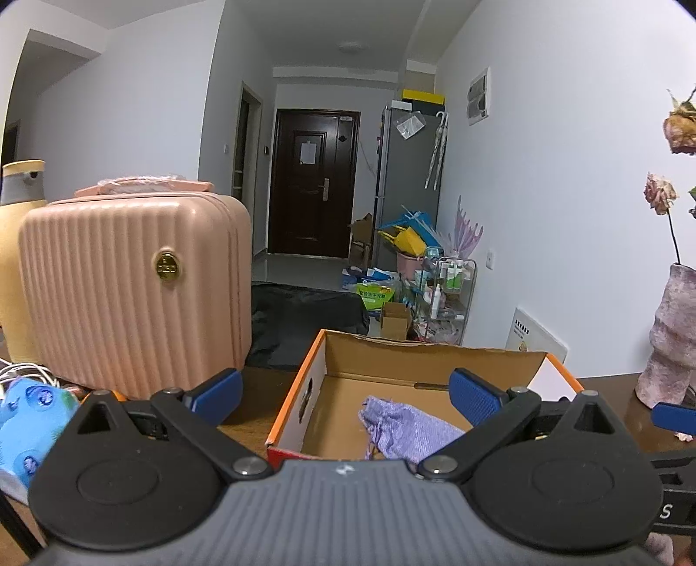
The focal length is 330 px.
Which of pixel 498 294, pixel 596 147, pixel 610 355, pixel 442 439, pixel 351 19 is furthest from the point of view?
pixel 351 19

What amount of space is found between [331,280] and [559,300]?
2.841 m

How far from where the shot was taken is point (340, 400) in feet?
1.309

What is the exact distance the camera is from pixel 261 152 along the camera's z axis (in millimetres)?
3853

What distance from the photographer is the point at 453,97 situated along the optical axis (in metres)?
2.330

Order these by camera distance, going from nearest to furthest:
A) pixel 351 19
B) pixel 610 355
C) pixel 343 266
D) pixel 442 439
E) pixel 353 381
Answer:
1. pixel 442 439
2. pixel 353 381
3. pixel 610 355
4. pixel 351 19
5. pixel 343 266

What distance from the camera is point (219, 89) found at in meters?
2.264

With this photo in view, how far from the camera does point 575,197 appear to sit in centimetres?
92.8

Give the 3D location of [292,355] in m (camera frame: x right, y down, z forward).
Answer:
(-0.174, 0.211, 1.043)

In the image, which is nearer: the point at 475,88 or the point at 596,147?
the point at 596,147

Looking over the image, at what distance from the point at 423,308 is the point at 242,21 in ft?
10.218

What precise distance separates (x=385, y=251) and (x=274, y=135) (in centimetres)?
267.1

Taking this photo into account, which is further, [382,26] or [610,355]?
[382,26]

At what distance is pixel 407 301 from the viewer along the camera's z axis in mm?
2417

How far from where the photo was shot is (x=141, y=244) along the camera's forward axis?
253 mm

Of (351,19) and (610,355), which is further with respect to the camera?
(351,19)

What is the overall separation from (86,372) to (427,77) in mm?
3809

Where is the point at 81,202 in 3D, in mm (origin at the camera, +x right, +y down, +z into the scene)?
(-282, -94, 253)

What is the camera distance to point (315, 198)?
176.98 inches

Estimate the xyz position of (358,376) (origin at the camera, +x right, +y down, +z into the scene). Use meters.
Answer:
(0.017, 0.119, 0.443)

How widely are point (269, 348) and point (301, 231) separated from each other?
375.0 centimetres

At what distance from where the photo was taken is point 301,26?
2486 millimetres

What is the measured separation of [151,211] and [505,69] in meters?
1.938
